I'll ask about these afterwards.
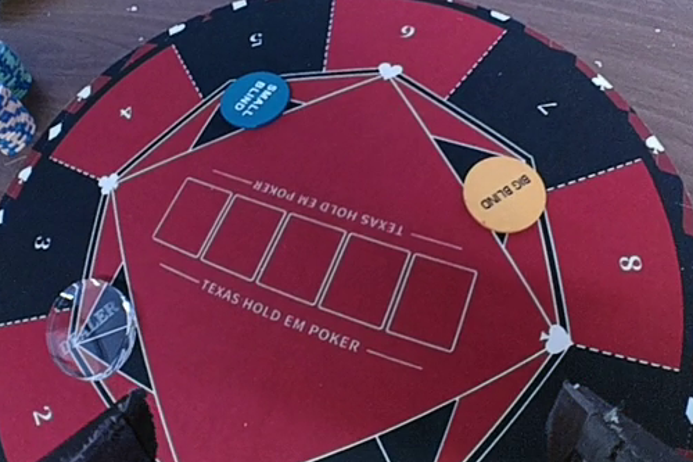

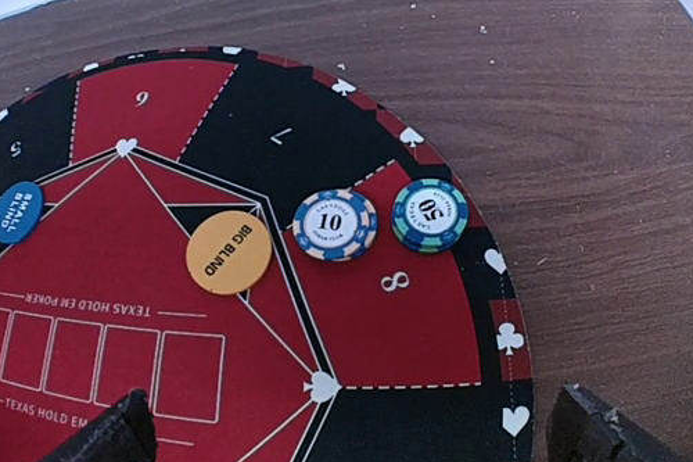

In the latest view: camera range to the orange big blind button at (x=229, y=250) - 9.7 inches
